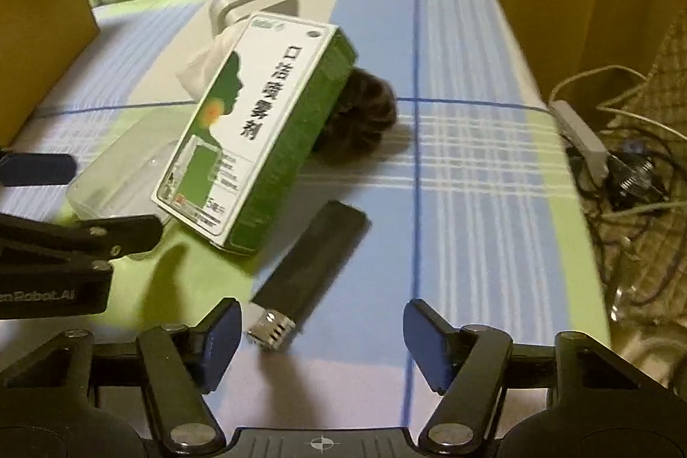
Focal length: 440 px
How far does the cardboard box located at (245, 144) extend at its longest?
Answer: ~11.2 centimetres.
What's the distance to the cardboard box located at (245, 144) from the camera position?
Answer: ~19.6 centimetres.
